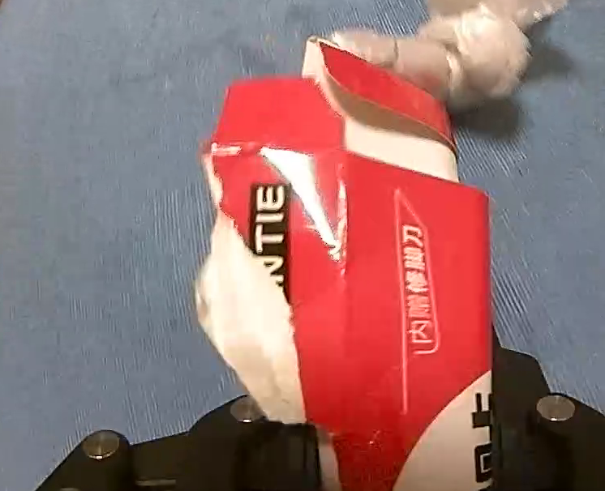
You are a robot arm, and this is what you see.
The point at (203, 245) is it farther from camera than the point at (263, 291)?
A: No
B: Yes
B
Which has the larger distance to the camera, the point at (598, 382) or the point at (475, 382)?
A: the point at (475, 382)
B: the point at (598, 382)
B
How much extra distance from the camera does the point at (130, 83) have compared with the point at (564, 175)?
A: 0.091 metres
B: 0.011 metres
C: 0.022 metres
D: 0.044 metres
D
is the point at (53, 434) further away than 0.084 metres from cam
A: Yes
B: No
A
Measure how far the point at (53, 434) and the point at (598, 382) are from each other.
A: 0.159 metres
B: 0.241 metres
A
